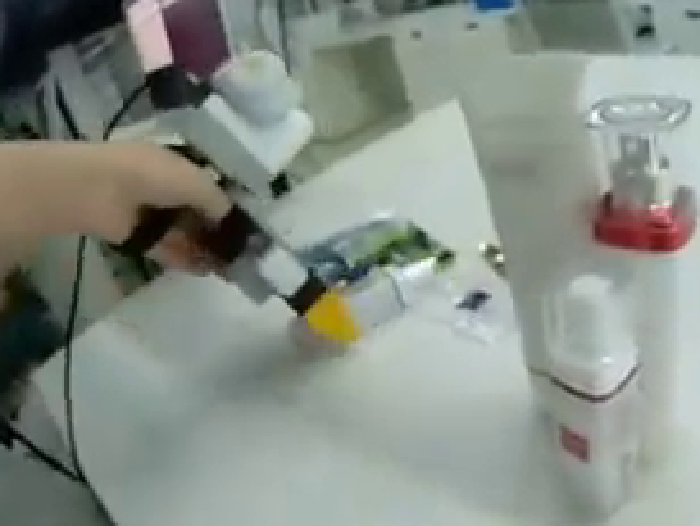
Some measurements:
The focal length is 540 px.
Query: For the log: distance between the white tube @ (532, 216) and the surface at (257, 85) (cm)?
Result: 17.7 cm
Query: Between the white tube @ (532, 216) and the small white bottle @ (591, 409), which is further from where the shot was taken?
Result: the white tube
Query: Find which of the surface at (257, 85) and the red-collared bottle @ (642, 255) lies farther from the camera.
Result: the surface at (257, 85)
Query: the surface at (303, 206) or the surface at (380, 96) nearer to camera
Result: the surface at (303, 206)
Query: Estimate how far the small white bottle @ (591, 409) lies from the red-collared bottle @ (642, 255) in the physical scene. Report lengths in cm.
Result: 5.9 cm
